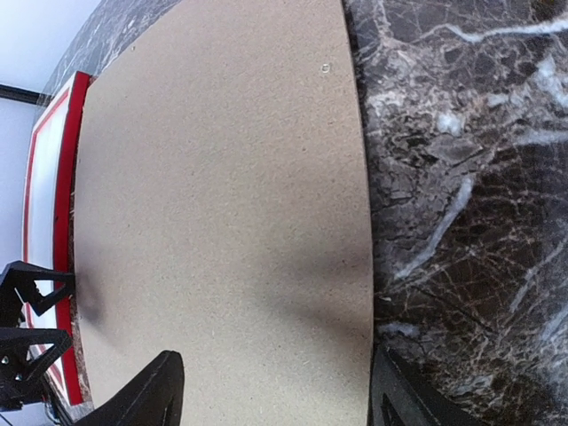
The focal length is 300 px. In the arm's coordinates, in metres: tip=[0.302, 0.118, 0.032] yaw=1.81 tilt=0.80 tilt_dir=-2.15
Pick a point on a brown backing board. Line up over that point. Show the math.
Brown backing board: pixel (224, 224)
Spot straight below the gripper: (308, 350)
Offset right in the picture ≈ -0.044 m
Offset up in the picture ≈ 0.052 m
Picture right, in the arm's axes = (cos(yaw), sin(yaw)) = (cos(1.81), sin(1.81)) = (-0.237, 0.972)
Picture up, in the arm's axes = (-sin(yaw), cos(yaw)) = (-0.972, -0.237)
Move = offset right × picture right + offset up × picture up = -0.044 × (-0.237, 0.972) + 0.052 × (-0.972, -0.237) = (-0.040, -0.055) m
New position = tip + move = (0.302, 0.118) + (-0.040, -0.055) = (0.262, 0.063) m
Length of the move = √((-0.040)² + (-0.055)²) = 0.068 m
Lined up to begin with (within 0.02 m)? 0.068 ≥ 0.02, so no
